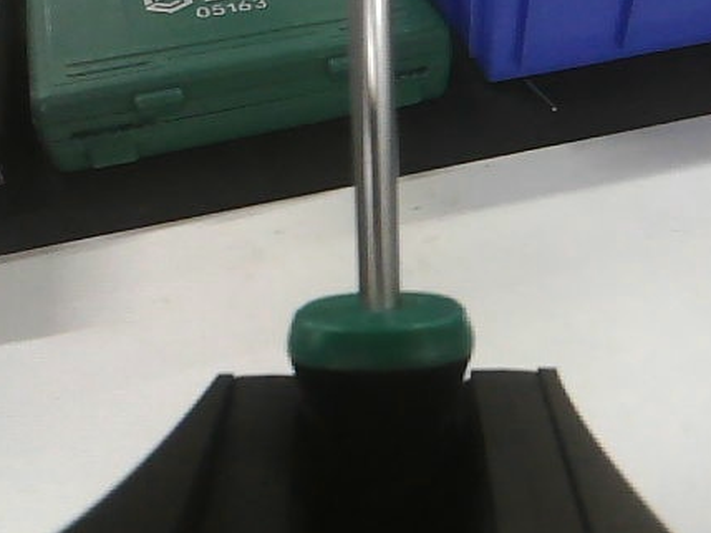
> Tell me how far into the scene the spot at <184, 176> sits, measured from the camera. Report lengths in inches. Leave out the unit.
26.5
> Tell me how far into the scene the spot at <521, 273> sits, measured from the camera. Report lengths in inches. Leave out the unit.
24.1
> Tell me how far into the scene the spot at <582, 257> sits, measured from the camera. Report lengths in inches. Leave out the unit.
24.5
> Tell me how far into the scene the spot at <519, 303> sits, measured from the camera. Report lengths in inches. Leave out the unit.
23.3
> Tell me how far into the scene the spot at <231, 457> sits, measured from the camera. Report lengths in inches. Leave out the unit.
3.8
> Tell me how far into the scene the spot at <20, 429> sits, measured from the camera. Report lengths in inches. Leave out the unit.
21.2
